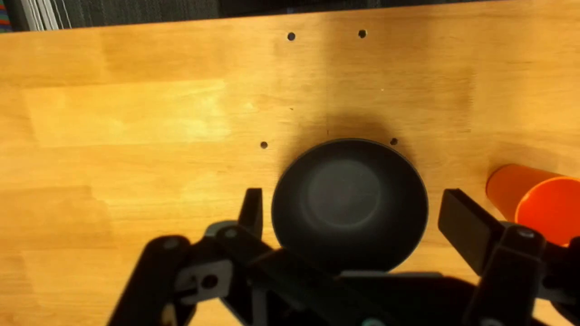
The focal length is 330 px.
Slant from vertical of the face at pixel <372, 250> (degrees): 25
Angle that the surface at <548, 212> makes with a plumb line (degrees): 9
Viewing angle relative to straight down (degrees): 16
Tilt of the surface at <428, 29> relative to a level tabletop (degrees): 0
